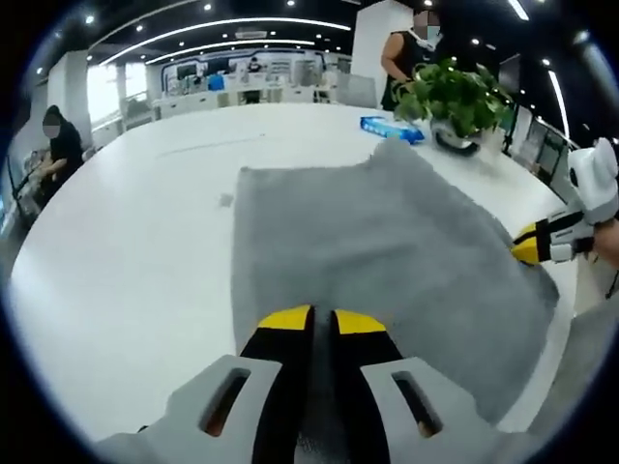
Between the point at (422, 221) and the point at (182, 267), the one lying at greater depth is the point at (422, 221).
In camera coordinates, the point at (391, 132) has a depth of 46.6 cm.
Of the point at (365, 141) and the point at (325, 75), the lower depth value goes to the point at (365, 141).
